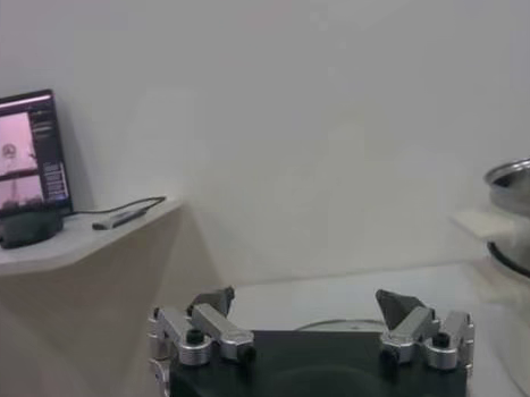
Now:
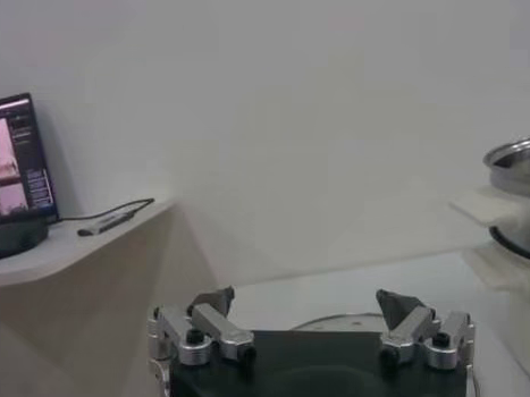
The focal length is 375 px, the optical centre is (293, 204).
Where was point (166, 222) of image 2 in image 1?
[174, 221]
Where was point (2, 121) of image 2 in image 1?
[24, 115]
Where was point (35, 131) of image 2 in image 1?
[55, 125]
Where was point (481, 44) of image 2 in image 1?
[491, 64]
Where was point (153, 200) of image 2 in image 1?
[165, 198]
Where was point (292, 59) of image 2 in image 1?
[306, 69]
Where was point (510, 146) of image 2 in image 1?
[510, 166]
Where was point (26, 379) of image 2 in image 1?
[31, 366]
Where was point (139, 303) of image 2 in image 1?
[144, 298]
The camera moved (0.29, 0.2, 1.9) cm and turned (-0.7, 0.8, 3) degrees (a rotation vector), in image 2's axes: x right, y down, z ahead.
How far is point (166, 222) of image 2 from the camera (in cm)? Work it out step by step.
Match in image 1: (174, 221)
Lens distortion: small
Without the rotation = (174, 221) rotated by (0.7, -0.8, -3) degrees = (169, 223)
Parallax in x = 169 - 166 = 3 px, too small to triangulate
Depth by eye: about 75.6 cm
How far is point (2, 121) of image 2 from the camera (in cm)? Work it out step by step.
Match in image 1: (24, 115)
Lens distortion: small
Without the rotation = (24, 115) rotated by (0.7, -0.8, -3) degrees = (11, 124)
Parallax in x = 11 - 2 = 9 px, too small to triangulate
Depth by eye: about 74.5 cm
